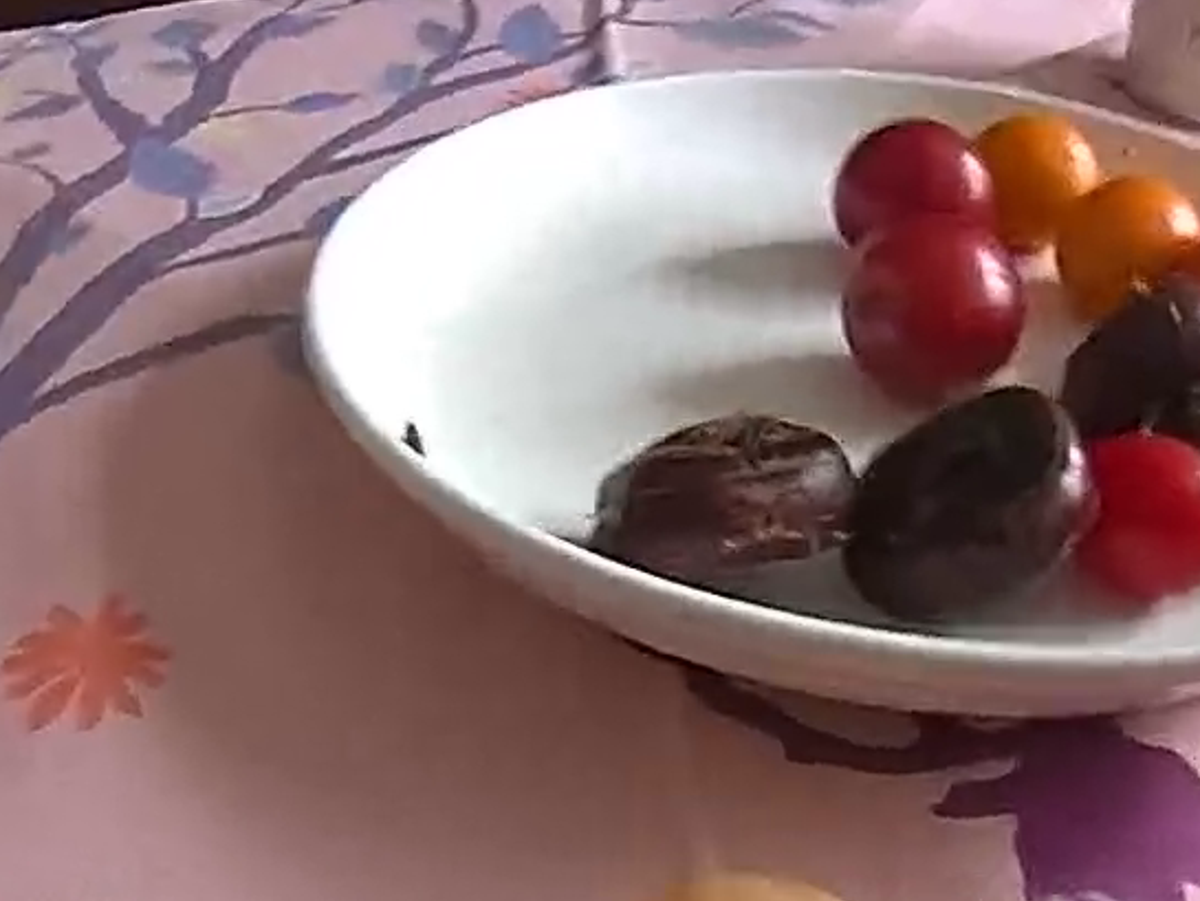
To grasp the dark wrinkled fruit at [980, 496], the gripper must open about 1.7 inches.
From the camera's viewpoint, the farther of the white plate at [600, 267] and the dark wrinkled fruit at [980, 496] is the white plate.
